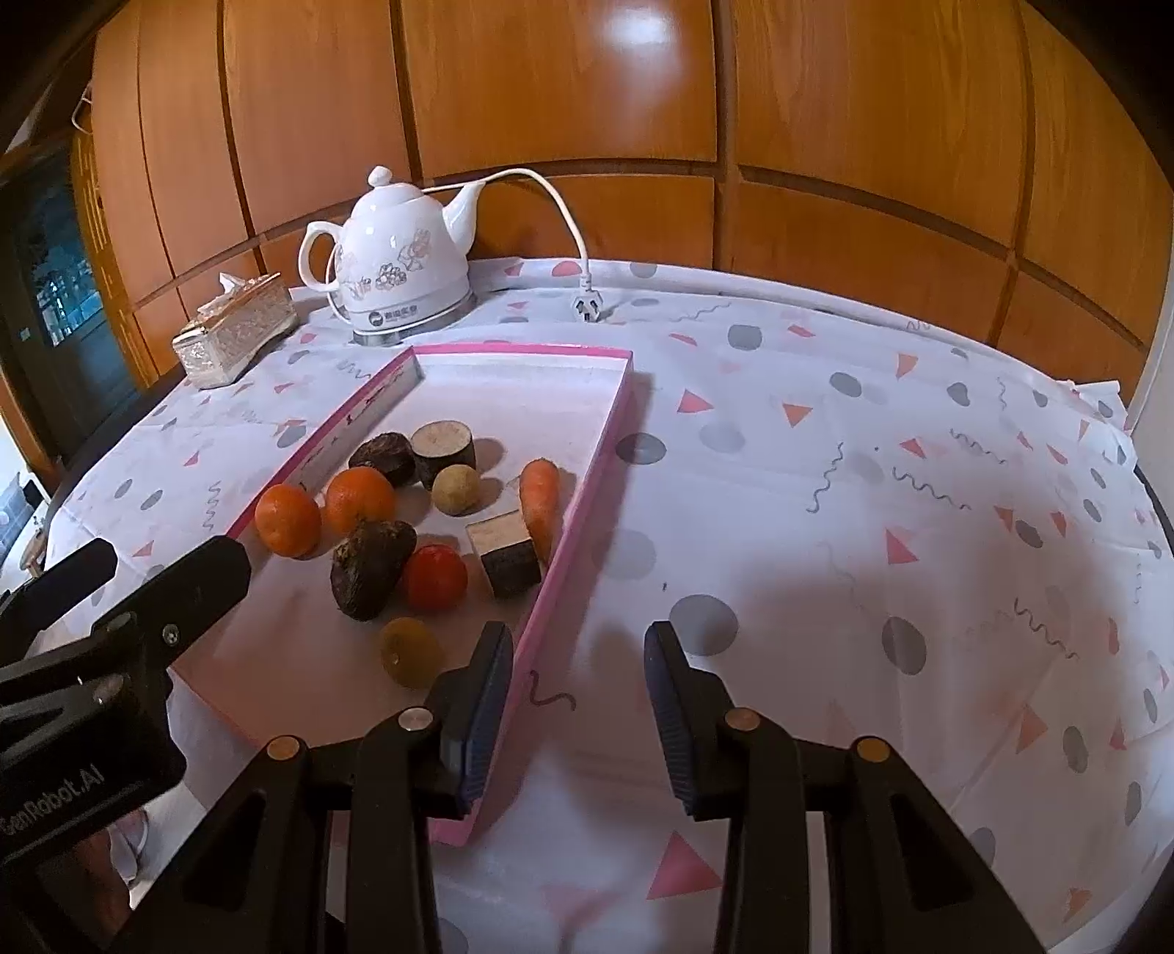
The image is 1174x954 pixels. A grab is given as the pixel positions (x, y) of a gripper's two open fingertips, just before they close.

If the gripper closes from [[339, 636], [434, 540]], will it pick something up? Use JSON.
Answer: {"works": true}

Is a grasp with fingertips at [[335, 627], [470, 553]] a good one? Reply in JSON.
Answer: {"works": false, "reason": "blocked"}

